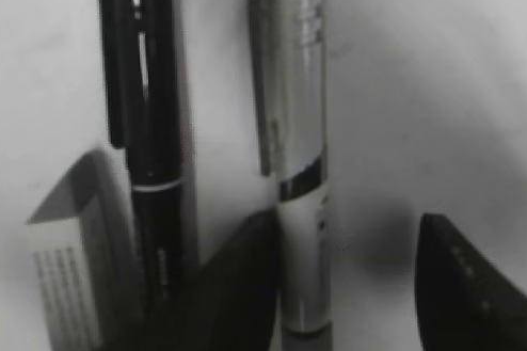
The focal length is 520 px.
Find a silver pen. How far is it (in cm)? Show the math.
Position in the image: (297, 141)
Edge pixels: (258, 136), (326, 135)
Apparent span = √((326 - 258)² + (136 - 135)²) = 68 px
True span ≈ 1.5 cm
Depth = focal length × true span / apparent span = 520 × 1.5 / 68 = 11.5 cm
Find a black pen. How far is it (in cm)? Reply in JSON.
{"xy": [146, 121], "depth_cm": 10.3}
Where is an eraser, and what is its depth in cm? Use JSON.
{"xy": [66, 281], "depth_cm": 10.5}
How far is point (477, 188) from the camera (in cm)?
13.1
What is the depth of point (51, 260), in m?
0.103
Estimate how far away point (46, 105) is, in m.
0.109
